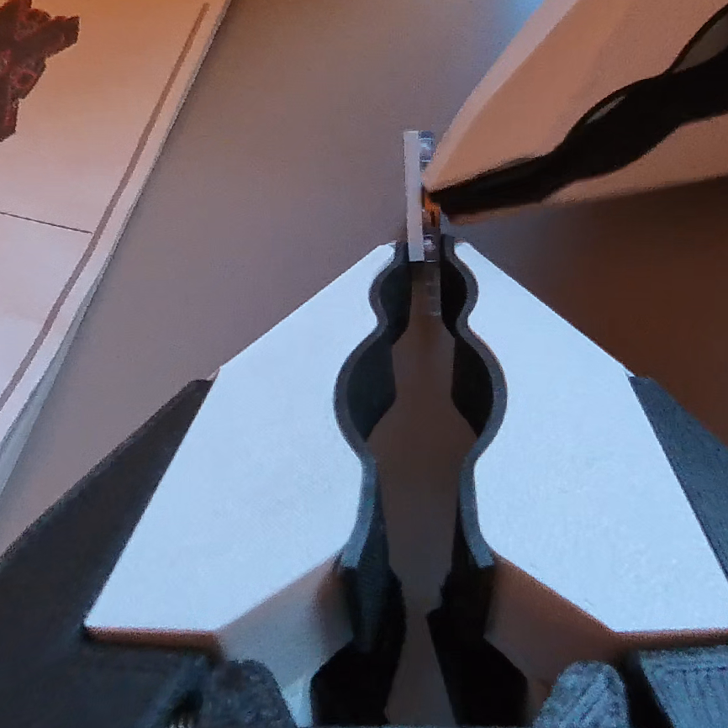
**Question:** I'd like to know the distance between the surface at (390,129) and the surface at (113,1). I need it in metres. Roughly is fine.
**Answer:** I get 0.11 m.

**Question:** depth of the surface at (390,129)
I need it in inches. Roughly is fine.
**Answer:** It's roughly 7 in from the lens.

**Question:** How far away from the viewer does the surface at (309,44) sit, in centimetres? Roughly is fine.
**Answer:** Depth: 20 cm.

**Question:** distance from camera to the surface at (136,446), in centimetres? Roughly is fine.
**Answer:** Maybe 9 cm.

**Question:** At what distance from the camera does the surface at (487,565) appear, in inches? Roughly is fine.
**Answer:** About 3 in from the camera.

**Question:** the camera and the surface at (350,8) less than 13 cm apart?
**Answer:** no

